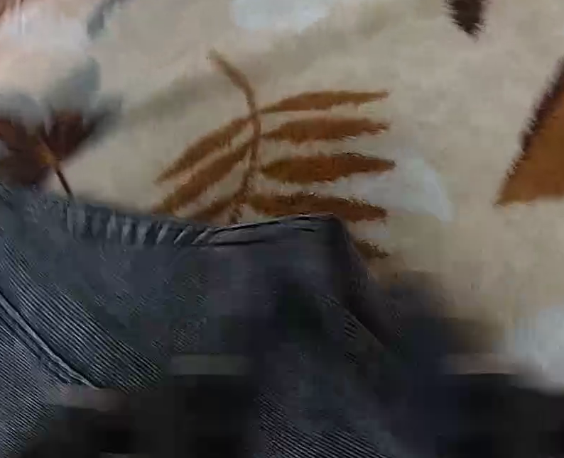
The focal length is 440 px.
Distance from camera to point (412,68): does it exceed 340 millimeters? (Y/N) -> N
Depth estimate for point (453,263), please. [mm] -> about 139 millimeters
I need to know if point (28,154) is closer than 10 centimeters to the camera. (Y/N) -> N
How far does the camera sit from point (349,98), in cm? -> about 17.2 centimeters
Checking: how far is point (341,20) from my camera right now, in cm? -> about 18.3 centimeters
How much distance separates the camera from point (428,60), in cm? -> about 16.4 centimeters
